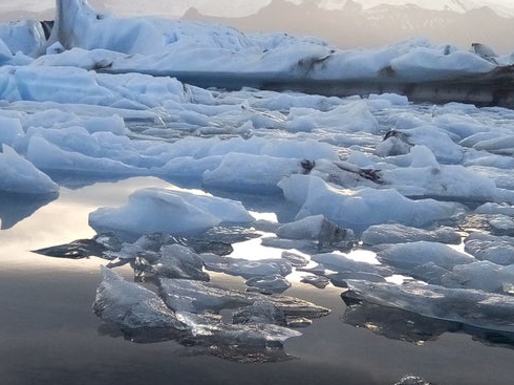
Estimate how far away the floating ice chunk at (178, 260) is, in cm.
532.4
